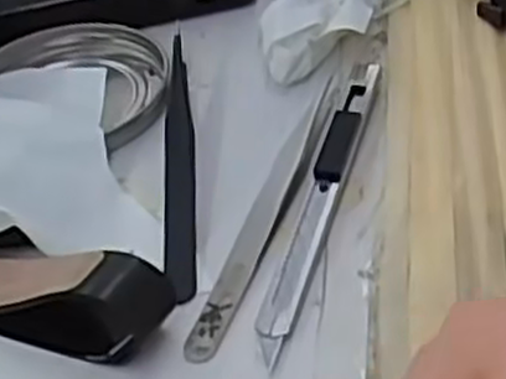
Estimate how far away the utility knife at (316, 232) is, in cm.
31.9
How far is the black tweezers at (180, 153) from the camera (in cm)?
34.0
